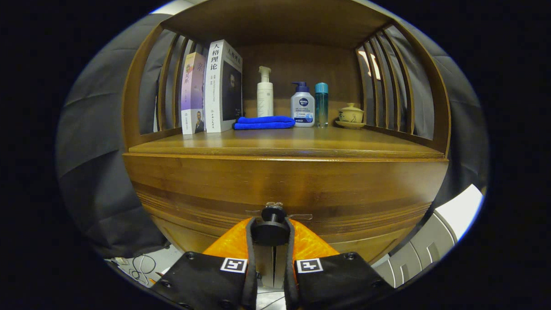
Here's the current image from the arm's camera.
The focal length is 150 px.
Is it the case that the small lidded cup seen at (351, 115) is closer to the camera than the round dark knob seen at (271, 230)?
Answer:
no
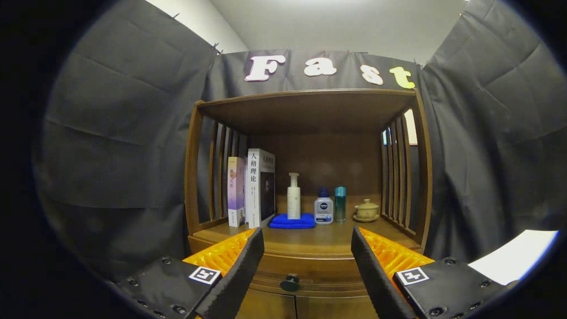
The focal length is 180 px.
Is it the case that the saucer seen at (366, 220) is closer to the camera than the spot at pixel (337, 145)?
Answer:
yes
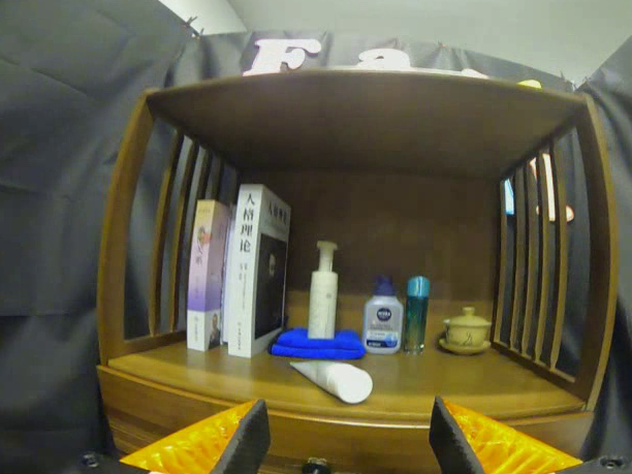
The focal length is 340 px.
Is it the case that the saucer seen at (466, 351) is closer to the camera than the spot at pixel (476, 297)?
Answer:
yes
